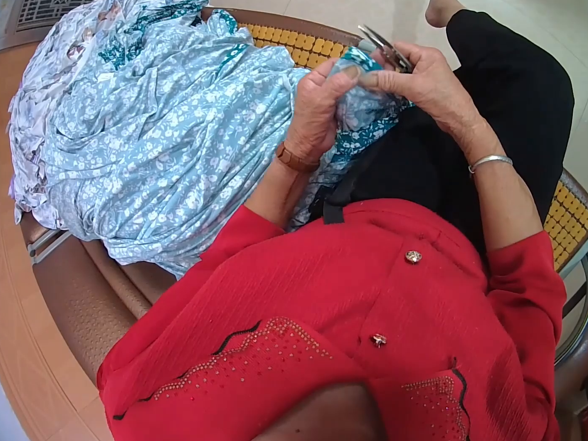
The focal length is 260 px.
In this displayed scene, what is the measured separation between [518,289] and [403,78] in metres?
0.232

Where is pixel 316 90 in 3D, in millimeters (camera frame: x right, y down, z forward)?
(20, -125, 226)

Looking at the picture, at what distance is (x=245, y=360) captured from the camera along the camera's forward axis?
0.125 meters

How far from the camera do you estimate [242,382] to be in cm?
11.1

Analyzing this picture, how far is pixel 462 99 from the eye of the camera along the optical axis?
174mm

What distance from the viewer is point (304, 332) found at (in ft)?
0.463

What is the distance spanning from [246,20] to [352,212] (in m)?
0.473

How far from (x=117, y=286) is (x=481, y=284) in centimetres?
68.2

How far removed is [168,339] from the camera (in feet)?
0.440

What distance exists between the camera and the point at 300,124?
24.8 cm

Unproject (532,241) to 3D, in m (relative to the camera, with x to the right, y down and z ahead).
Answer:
(0.230, 0.019, 0.169)

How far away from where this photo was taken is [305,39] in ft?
1.278

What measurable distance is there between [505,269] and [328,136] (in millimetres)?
239

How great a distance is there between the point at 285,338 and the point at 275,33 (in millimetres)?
514

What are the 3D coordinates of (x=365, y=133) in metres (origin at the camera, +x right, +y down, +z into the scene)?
(0.090, -0.112, 0.309)

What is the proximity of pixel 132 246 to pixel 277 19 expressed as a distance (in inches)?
19.22

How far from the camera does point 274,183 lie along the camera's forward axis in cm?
29.0

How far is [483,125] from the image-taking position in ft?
0.571
